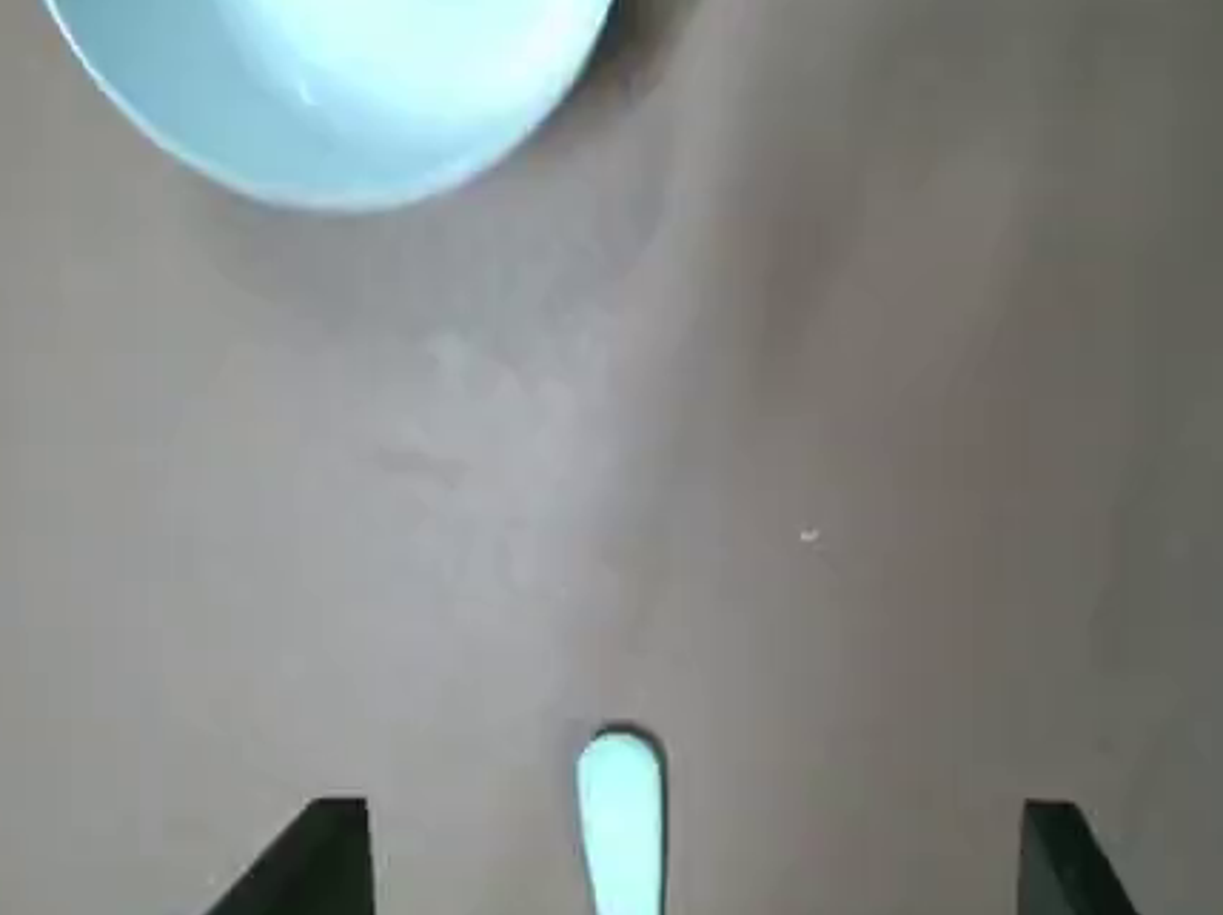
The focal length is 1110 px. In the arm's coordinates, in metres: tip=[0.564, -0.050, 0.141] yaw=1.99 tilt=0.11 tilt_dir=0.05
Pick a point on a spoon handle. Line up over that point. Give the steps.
Spoon handle: at (620, 765)
Going straight down, the gripper lands at: (759, 526)
Gap right in the image ≈ -0.041 m
Gap up in the image ≈ -0.070 m
Image right, in the arm's axes = (cos(yaw), sin(yaw)) = (cos(1.99), sin(1.99)) = (-0.407, 0.913)
Image up, in the arm's axes = (-sin(yaw), cos(yaw)) = (-0.913, -0.407)
Move = gap right × image right + gap up × image up = -0.041 × (-0.407, 0.913) + (-0.070) × (-0.913, -0.407) = (0.081, -0.009) m
Target = tip + move = (0.564, -0.050) + (0.081, -0.009) = (0.645, -0.059) m
Length of the move = √(0.081² + (-0.009)²) = 0.081 m
Lined up before moving (within 0.02 m)? 0.081 ≥ 0.02, so no
